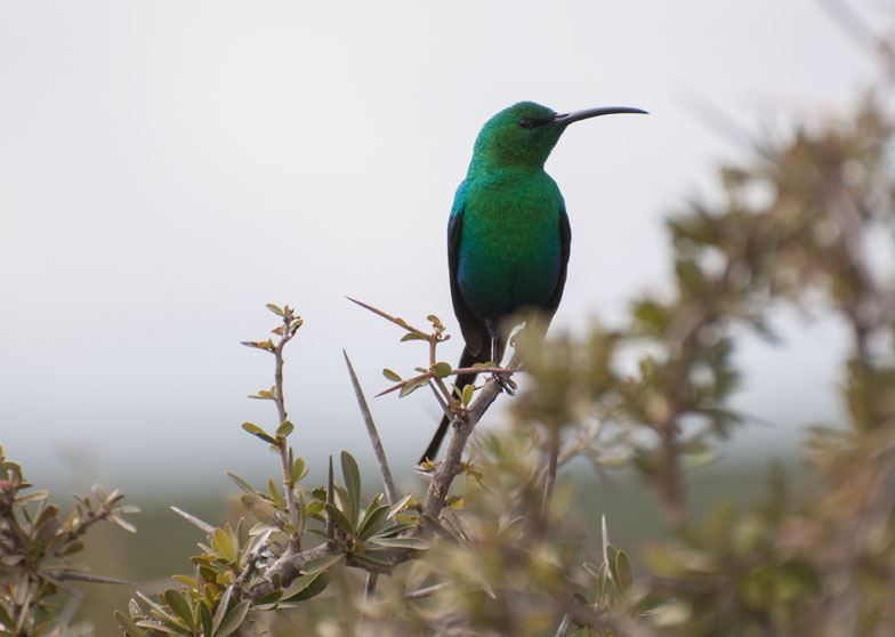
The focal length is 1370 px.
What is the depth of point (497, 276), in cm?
47.5
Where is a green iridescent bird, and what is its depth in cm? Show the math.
Pixel: (509, 235)
Edge pixels: (434, 458), (540, 105)
Apparent size = √((540 - 434)² + (458 - 105)²) = 369 px
Physical size ≈ 13.0 cm
Distance = focal length · physical size / apparent size = 1370 · 13.0 / 369 = 48.3 cm
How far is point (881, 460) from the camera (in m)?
0.21
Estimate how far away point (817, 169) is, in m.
0.22
